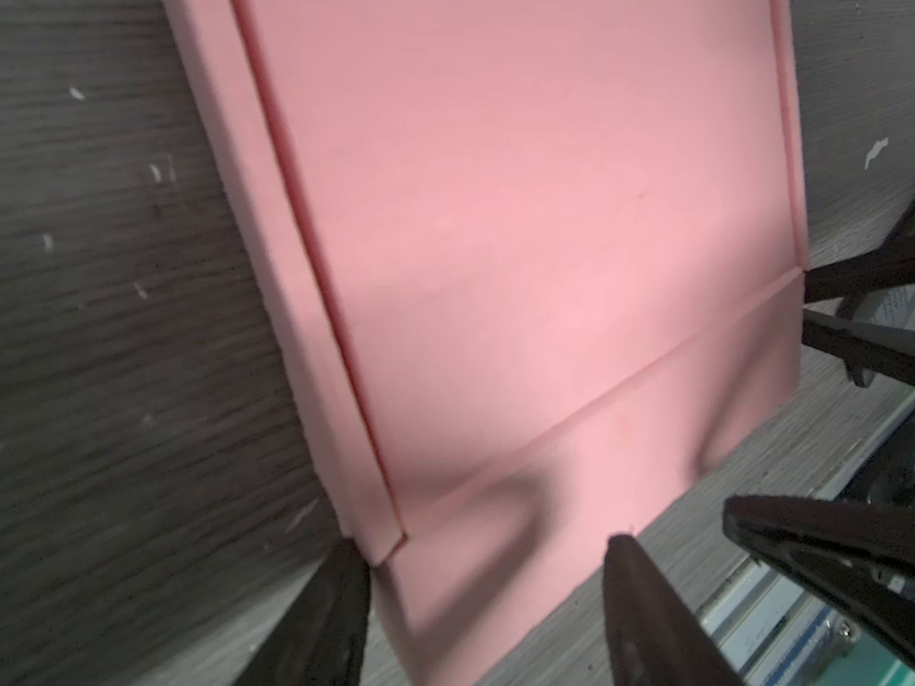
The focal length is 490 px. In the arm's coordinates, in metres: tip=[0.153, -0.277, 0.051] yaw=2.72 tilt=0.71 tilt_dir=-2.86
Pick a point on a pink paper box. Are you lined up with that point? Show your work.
Pink paper box: at (486, 53)
Where the gripper would land if lowered vertically: (472, 564)
Gap right in the image ~ 0.000 m
Gap up in the image ~ 0.091 m
Image right, in the arm's axes = (cos(yaw), sin(yaw)) = (cos(2.72), sin(2.72)) = (-0.912, 0.409)
Image up, in the arm's axes = (-sin(yaw), cos(yaw)) = (-0.409, -0.912)
Move = gap right * image right + gap up * image up = 0.000 * (-0.912, 0.409) + 0.091 * (-0.409, -0.912) = (-0.037, -0.083) m
New position = tip + move = (0.153, -0.277) + (-0.037, -0.083) = (0.116, -0.360) m
Distance to move = sqrt((-0.037)**2 + (-0.083)**2) = 0.091 m
Lined up (within 0.02 m)? 0.091 >= 0.02, so no
